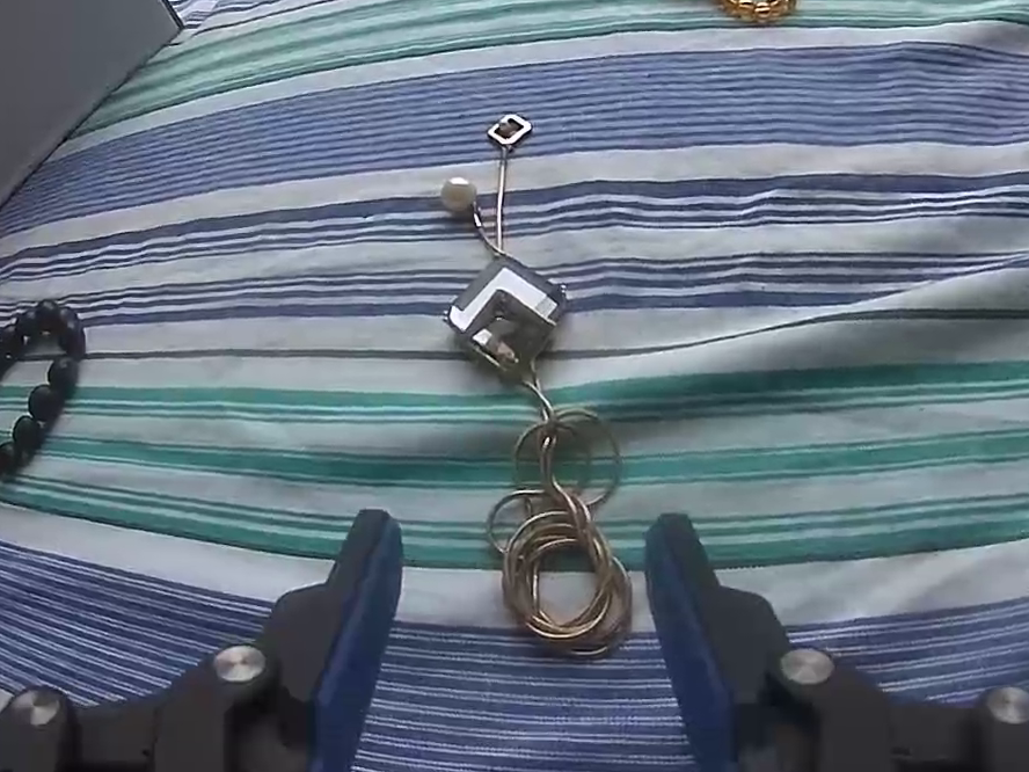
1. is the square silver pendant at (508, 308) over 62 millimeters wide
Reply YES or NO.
NO.
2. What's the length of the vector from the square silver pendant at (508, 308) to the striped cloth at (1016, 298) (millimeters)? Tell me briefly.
About 144 millimeters, straight-line.
